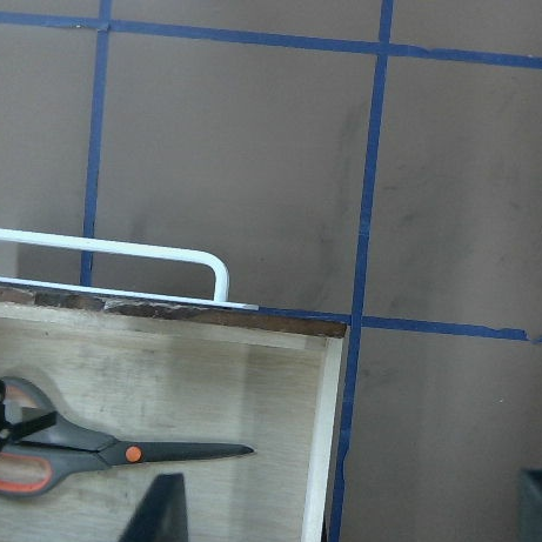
How much do the fingers need to go left or right to get in line with the scissors in millimeters? Leave out the unit. Use signs: + is left.
+201
Work out how far the scissors is from the camera's viewpoint. I need it in millimeters. Leave out the unit.
369
